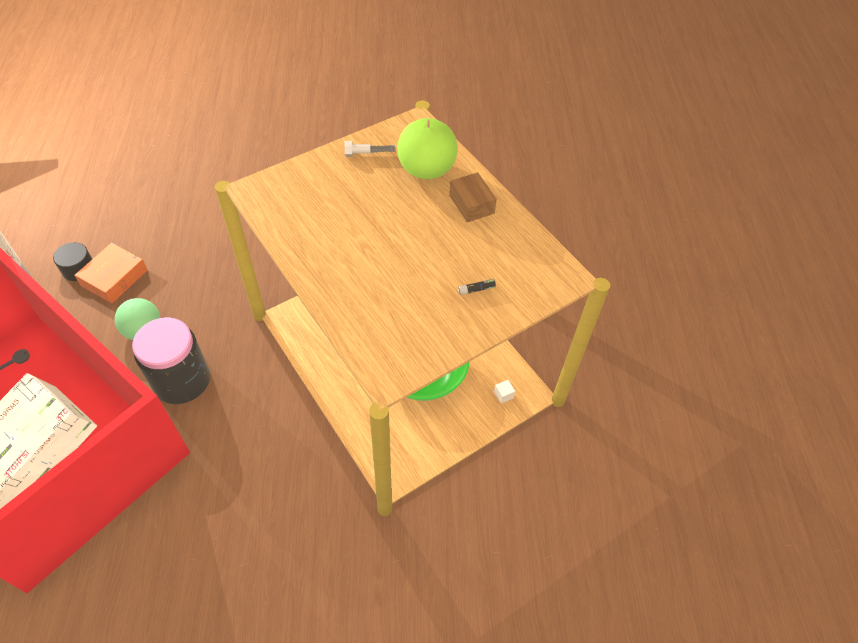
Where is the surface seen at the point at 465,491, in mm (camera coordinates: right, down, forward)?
(51, 240, 1003)

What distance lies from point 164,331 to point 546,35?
112.6 cm

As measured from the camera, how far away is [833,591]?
0.94 m

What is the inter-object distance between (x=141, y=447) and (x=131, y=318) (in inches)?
9.61

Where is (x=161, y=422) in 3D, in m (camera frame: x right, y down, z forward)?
(-0.348, 0.132, 0.924)

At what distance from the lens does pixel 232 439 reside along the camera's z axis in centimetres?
103.7

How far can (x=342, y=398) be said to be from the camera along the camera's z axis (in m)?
1.08

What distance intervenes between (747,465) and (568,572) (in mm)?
321

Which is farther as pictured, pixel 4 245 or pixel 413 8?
pixel 413 8

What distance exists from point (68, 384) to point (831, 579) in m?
1.12

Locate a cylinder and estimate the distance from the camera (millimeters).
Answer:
(71, 259), 1169 millimeters

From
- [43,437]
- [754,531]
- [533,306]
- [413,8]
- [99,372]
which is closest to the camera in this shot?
[533,306]

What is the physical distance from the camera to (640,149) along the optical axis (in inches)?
55.99

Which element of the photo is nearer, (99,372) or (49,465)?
(49,465)

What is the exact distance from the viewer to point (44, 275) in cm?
119.8

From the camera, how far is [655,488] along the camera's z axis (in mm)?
1014

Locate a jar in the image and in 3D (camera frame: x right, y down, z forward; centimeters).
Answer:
[171, 360], at (-35.5, 5.4, 97.9)

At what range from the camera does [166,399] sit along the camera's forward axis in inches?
41.42

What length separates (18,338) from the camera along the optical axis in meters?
1.12
